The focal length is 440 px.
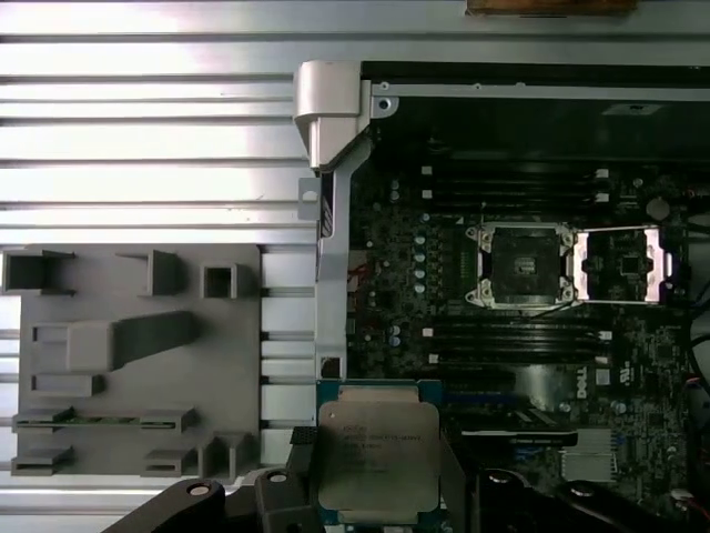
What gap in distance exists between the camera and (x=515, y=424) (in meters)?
0.317

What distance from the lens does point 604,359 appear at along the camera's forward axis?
359mm

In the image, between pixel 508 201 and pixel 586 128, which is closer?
pixel 586 128

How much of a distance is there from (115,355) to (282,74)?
0.942 ft

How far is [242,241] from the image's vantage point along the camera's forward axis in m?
0.404

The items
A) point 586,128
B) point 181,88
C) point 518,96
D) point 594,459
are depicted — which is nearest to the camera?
point 518,96

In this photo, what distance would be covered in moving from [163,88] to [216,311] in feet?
0.709

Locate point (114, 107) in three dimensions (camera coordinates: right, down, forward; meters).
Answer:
(-0.224, -0.154, 0.411)

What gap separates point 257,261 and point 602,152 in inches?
12.08

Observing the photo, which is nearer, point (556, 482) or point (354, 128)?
point (354, 128)

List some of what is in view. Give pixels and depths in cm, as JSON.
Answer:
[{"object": "slatted metal table", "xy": [145, 111], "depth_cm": 41.0}, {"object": "cpu", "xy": [377, 458], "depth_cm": 15.2}, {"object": "grey fixture tray", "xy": [134, 355], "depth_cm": 28.9}, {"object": "thin green memory stick", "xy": [105, 418], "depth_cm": 38.6}, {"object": "motherboard", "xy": [444, 334], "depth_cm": 37.6}]

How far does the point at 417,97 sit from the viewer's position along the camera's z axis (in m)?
0.236

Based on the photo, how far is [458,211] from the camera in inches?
14.97

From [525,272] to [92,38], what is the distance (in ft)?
1.493

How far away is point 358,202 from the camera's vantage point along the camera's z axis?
0.383m

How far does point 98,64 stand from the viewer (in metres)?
0.412

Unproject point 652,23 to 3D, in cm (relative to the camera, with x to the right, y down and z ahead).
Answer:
(28.1, -23.1, 40.8)

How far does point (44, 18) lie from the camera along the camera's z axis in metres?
0.415
